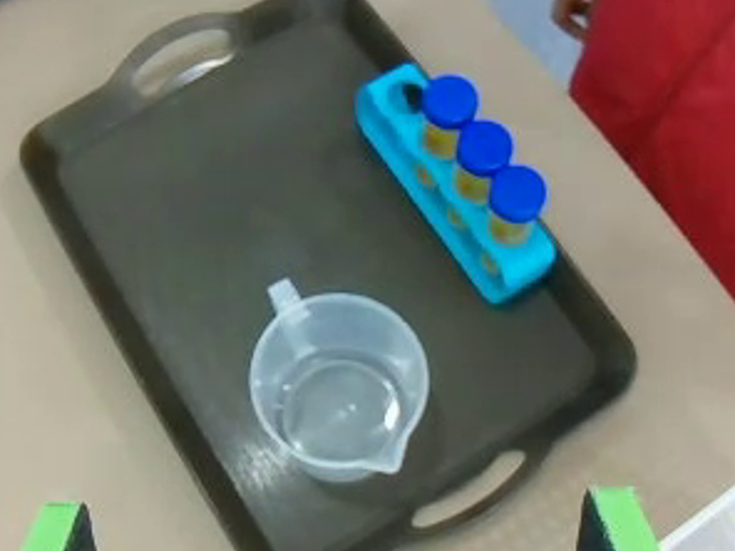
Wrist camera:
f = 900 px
**how much farther is the spot at pixel (26, 23) compared to the spot at pixel (224, 507)**
I'd say 151 millimetres.

**how much farther is the spot at pixel (348, 160) compared to the spot at pixel (331, 341)**
I'd say 124 millimetres.

**For this image, is the spot at pixel (244, 197) less than 870 millimetres away from the camera? Return a boolean.**
True

